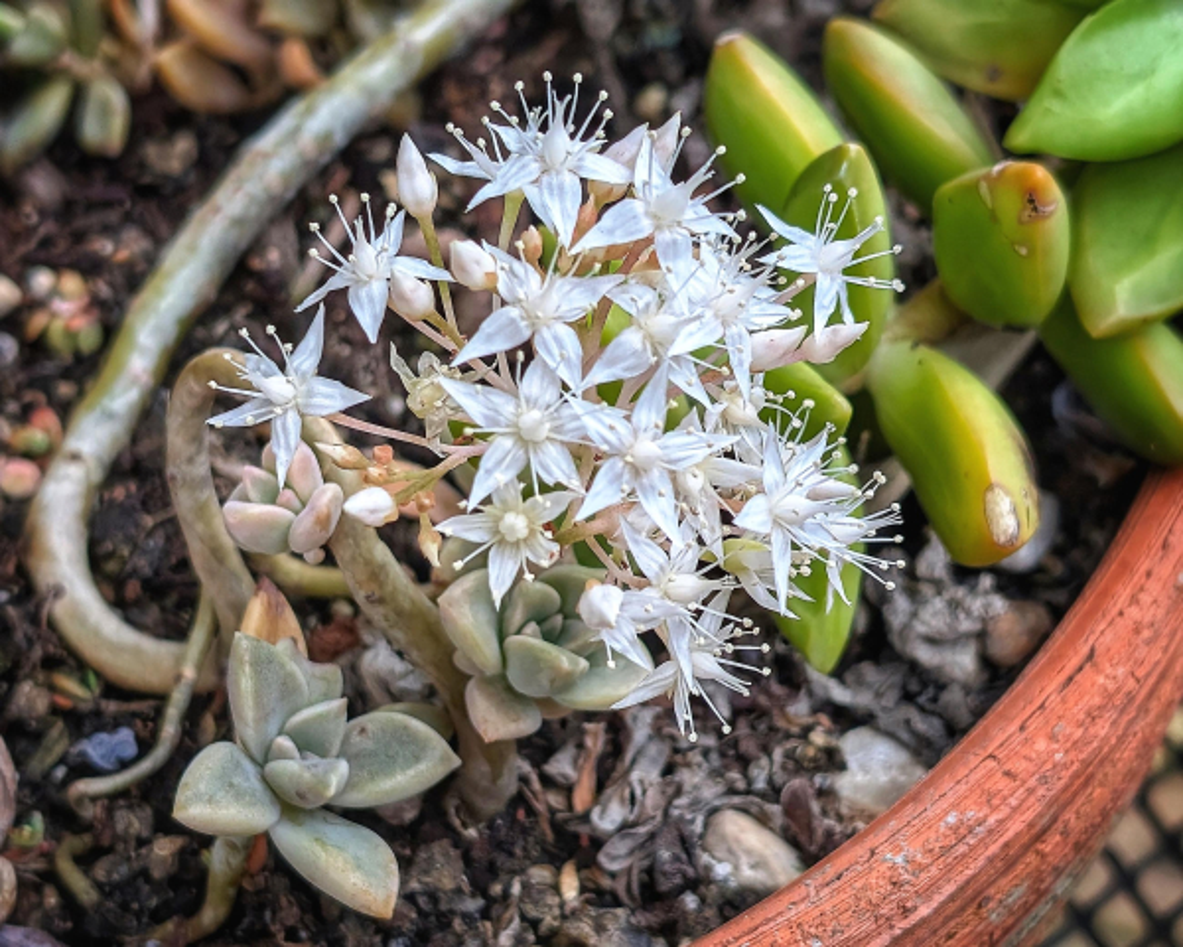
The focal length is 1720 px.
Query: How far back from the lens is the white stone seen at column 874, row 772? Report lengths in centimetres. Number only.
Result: 20.7
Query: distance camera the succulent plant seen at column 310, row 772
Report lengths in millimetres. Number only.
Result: 172
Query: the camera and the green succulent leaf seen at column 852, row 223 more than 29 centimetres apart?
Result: No.
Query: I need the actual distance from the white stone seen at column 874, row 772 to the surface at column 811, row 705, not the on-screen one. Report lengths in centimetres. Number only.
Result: 1.2
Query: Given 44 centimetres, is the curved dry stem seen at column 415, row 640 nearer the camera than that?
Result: Yes.
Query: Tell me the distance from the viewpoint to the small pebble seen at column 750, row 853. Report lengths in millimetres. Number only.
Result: 197
